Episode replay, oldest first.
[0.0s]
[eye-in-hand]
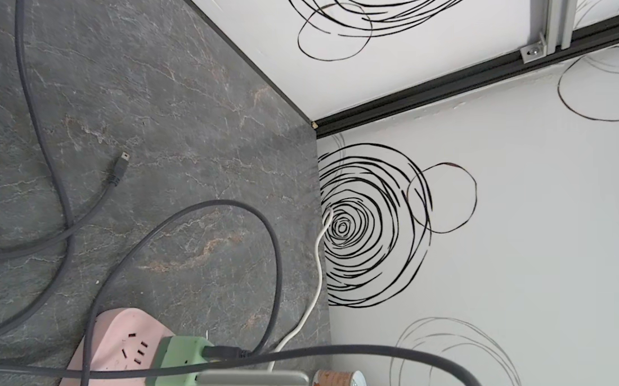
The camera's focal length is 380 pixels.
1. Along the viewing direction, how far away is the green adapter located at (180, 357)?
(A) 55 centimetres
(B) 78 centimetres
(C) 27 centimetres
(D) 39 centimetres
(C)
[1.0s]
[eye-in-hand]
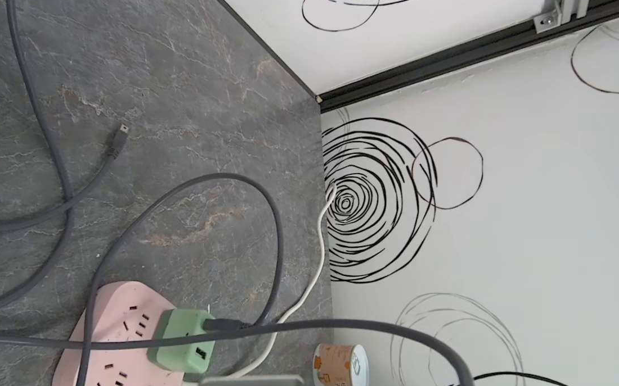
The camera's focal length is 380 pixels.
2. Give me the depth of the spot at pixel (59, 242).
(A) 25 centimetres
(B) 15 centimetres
(A)
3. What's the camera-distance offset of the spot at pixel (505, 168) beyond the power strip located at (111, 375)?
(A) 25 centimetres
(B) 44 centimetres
(B)
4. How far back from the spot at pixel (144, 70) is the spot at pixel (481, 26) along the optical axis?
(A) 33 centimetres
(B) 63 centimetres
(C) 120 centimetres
(A)
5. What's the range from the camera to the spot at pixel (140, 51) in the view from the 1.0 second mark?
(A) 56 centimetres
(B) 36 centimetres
(B)
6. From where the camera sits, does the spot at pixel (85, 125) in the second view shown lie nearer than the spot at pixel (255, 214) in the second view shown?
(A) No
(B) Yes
(B)
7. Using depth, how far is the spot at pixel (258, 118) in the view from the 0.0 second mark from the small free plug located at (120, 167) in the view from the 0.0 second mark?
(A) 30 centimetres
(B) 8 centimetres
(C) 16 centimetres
(A)
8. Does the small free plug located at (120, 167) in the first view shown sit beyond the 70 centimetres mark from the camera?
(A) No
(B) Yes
(A)
